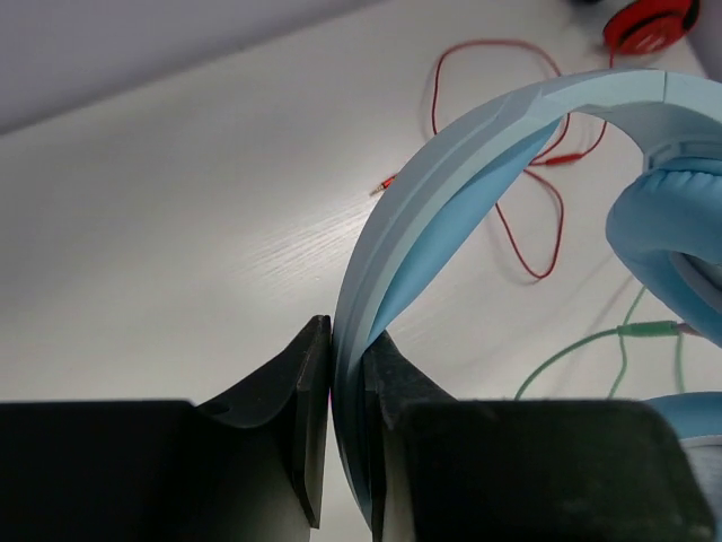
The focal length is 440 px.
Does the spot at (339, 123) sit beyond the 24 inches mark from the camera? No.
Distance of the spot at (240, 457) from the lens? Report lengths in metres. Maybe 0.048 metres.
